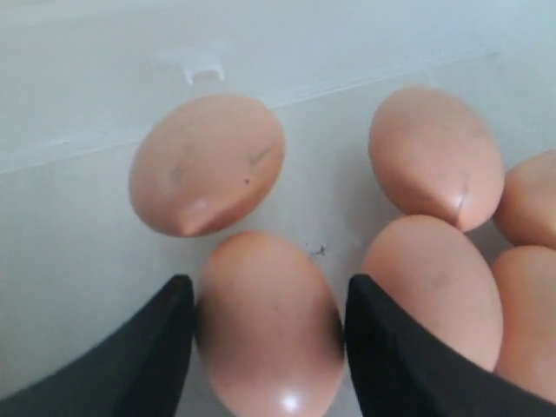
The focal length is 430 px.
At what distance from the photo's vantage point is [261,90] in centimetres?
20.4

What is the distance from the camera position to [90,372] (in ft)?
0.236

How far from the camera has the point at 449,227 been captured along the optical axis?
140 millimetres

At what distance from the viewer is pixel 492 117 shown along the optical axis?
0.729 ft

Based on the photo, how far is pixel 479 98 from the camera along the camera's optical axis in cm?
22.6

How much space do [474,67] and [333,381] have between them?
19.5 centimetres

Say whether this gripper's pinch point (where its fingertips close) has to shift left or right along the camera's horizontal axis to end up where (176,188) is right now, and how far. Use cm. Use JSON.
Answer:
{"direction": "left", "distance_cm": 2.9}

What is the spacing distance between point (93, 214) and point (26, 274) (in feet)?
0.100

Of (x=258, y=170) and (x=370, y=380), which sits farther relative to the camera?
(x=258, y=170)

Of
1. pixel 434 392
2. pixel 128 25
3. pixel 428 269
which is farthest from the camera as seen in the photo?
pixel 128 25

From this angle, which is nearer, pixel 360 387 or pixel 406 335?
pixel 406 335

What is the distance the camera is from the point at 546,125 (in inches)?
8.92

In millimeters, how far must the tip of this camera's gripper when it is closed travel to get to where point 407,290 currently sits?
38

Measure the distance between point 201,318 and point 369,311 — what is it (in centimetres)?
4.5

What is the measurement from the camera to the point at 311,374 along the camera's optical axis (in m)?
0.104

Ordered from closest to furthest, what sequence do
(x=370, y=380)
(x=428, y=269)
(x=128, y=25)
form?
(x=370, y=380) < (x=428, y=269) < (x=128, y=25)

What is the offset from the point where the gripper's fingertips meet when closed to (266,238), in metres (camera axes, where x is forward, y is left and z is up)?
(0.005, 0.003, 0.018)

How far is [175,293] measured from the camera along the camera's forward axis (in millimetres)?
102

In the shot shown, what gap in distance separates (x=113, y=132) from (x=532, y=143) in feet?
0.661

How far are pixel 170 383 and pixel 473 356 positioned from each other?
8.0 cm

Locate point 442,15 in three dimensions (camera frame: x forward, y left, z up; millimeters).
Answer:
(247, -95, 100)

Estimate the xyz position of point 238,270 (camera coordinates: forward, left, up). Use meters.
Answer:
(0.114, 0.010, -0.021)

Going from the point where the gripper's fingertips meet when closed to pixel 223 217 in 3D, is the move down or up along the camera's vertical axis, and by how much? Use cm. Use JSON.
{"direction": "up", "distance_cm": 2.4}

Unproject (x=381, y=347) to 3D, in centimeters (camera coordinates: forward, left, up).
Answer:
(8.7, -2.1, -3.2)

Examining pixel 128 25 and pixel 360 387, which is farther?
pixel 128 25

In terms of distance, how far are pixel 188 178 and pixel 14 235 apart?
81 millimetres

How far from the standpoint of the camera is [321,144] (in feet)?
0.648
